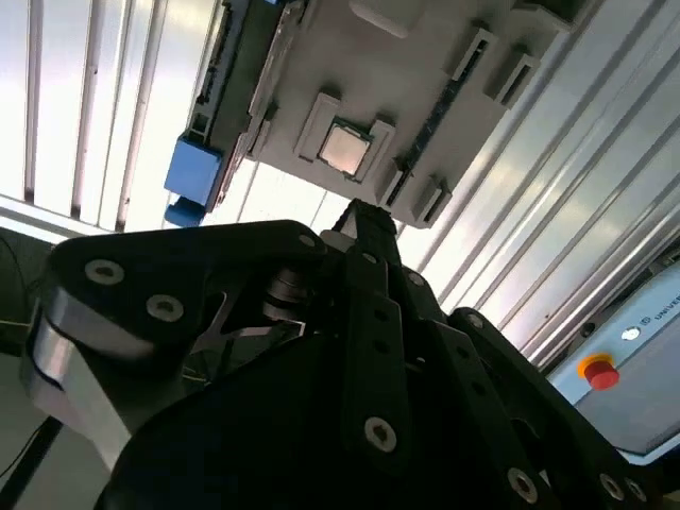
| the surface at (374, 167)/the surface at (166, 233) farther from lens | the surface at (374, 167) |
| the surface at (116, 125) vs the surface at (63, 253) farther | the surface at (116, 125) |
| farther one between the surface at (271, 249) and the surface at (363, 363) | the surface at (271, 249) |
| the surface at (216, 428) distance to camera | 2.5 inches |
